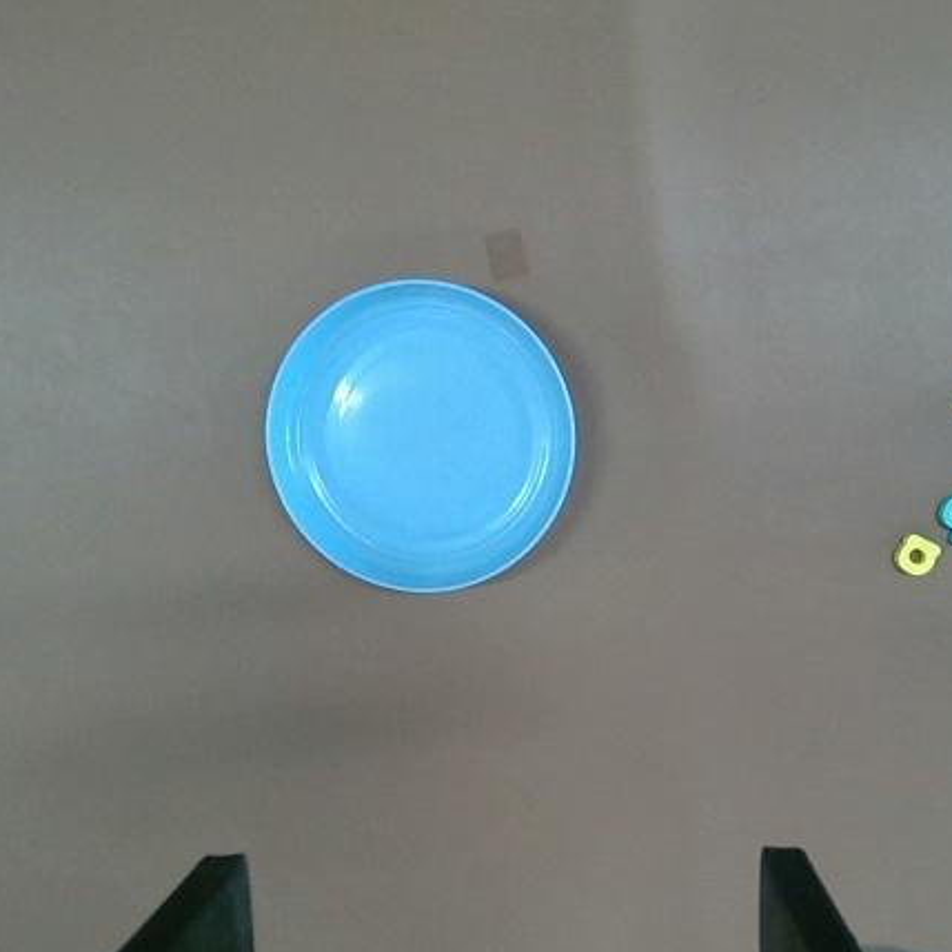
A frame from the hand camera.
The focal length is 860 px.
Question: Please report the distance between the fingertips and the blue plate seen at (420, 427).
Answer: roughly 16.9 in

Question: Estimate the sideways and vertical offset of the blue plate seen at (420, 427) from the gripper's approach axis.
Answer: left: 3.3 in / up: 4.0 in

